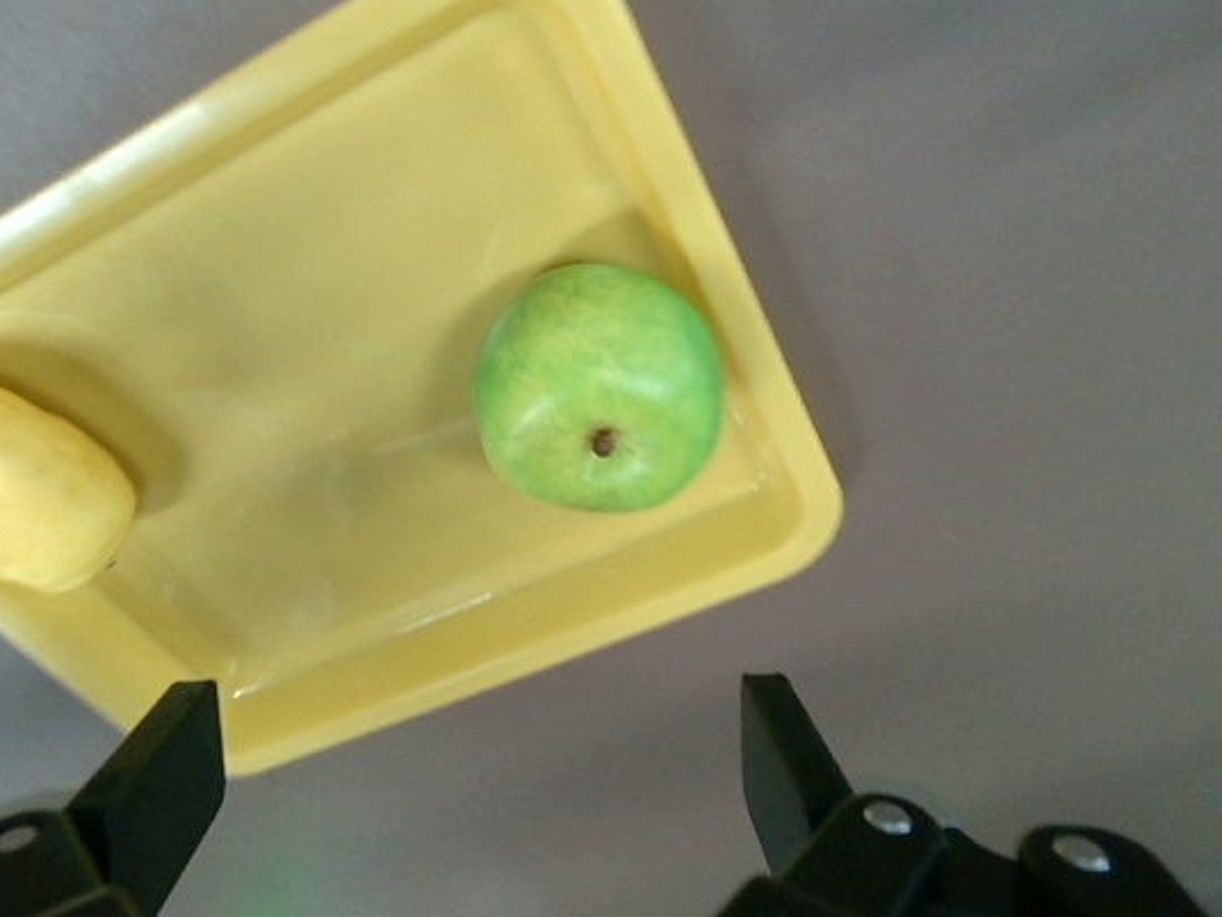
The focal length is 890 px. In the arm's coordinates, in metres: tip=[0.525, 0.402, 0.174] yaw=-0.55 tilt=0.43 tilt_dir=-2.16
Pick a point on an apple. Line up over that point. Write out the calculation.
Apple: pixel (598, 379)
Spot straight below the gripper: (507, 359)
Gap right in the picture ~ 0.027 m
Gap up in the picture ~ 0.000 m
Picture right, in the arm's axes = (cos(yaw), sin(yaw)) = (cos(-0.55), sin(-0.55)) = (0.853, -0.523)
Picture up, in the arm's axes = (-sin(yaw), cos(yaw)) = (0.523, 0.853)
Move = gap right * picture right + gap up * picture up = 0.027 * (0.853, -0.523) + 0.000 * (0.523, 0.853) = (0.023, -0.014) m
New position = tip + move = (0.525, 0.402) + (0.023, -0.014) = (0.548, 0.388) m
Distance to move = sqrt(0.023**2 + (-0.014)**2) = 0.027 m
Lined up before the move (within 0.02 m)? 0.027 >= 0.02, so no
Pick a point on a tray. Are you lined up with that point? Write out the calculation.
Tray: pixel (258, 295)
Spot straight below the gripper: (507, 359)
Gap right in the picture ~ -0.091 m
Gap up in the picture ~ -0.004 m
Picture right, in the arm's axes = (cos(yaw), sin(yaw)) = (cos(-0.55), sin(-0.55)) = (0.853, -0.523)
Picture up, in the arm's axes = (-sin(yaw), cos(yaw)) = (0.523, 0.853)
Move = gap right * picture right + gap up * picture up = -0.091 * (0.853, -0.523) + (-0.004) * (0.523, 0.853) = (-0.080, 0.044) m
New position = tip + move = (0.525, 0.402) + (-0.080, 0.044) = (0.445, 0.446) m
Distance to move = sqrt((-0.080)**2 + 0.044**2) = 0.091 m
Lined up (within 0.02 m)? 0.091 >= 0.02, so no
